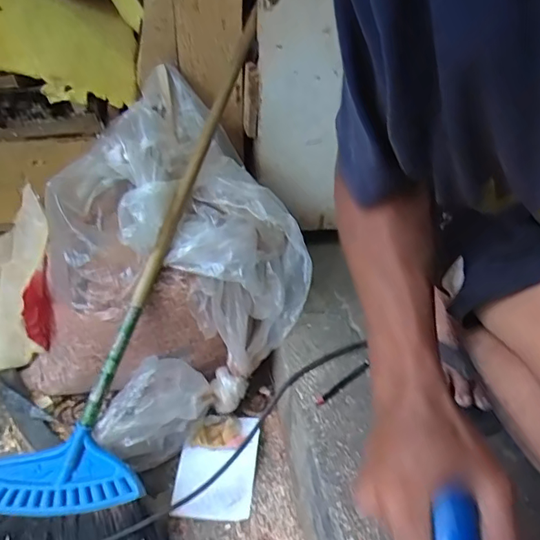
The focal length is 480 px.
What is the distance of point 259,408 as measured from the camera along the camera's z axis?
74.1 cm

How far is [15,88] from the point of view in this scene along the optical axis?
0.715 meters

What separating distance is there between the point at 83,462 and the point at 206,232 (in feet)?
1.072

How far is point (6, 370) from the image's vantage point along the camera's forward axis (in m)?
0.771

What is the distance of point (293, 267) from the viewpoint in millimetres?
716

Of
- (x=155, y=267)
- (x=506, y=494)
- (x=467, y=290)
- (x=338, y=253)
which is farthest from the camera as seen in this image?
(x=338, y=253)

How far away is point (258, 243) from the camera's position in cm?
69.7

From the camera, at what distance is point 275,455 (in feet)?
2.244

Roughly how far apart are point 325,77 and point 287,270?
0.990 ft

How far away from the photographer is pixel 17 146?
72.4 centimetres

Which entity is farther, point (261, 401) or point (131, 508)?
point (261, 401)

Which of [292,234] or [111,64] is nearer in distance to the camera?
[292,234]

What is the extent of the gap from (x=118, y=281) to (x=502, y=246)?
0.479 m

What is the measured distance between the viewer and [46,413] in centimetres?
71.0

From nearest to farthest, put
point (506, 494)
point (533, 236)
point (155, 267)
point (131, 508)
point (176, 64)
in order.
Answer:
1. point (506, 494)
2. point (533, 236)
3. point (131, 508)
4. point (155, 267)
5. point (176, 64)

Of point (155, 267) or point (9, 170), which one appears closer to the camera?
point (155, 267)

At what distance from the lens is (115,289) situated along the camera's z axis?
656 mm

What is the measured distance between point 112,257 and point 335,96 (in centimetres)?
42.0

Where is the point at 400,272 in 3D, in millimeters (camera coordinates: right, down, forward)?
(97, 2, 358)

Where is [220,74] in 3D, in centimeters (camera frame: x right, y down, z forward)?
(-8.1, -32.2, 79.5)

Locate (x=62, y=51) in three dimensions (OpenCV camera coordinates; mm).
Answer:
(-321, -339, 749)

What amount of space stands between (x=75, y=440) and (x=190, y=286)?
0.781 ft

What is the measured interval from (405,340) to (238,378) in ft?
1.323
